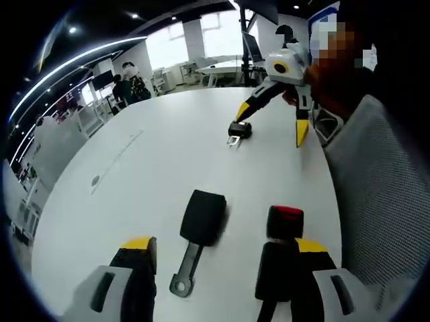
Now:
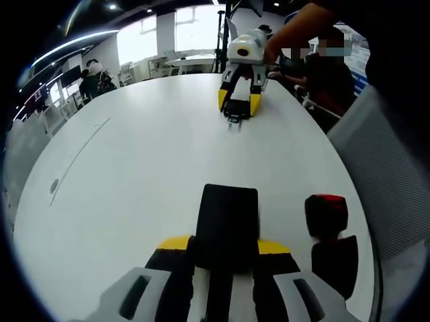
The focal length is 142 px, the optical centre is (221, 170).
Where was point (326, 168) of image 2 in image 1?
[310, 183]
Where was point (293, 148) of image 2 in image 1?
[281, 164]
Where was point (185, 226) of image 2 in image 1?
[181, 213]
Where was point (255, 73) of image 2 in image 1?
moved
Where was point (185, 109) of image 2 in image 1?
[200, 127]
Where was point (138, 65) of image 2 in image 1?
[171, 70]
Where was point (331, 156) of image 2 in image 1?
[321, 172]
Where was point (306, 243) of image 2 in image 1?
[263, 242]
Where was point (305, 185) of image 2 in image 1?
[279, 196]
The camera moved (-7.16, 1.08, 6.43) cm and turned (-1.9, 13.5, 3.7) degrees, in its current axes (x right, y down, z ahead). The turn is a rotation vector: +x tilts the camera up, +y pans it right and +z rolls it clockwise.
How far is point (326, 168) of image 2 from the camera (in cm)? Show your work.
Match in image 1: (310, 183)
Lens distortion: too large to triangulate
Depth by eye ≈ 19.5 cm
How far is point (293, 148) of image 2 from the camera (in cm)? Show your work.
Match in image 1: (281, 164)
Lens distortion: too large to triangulate
Depth by eye ≈ 21.9 cm
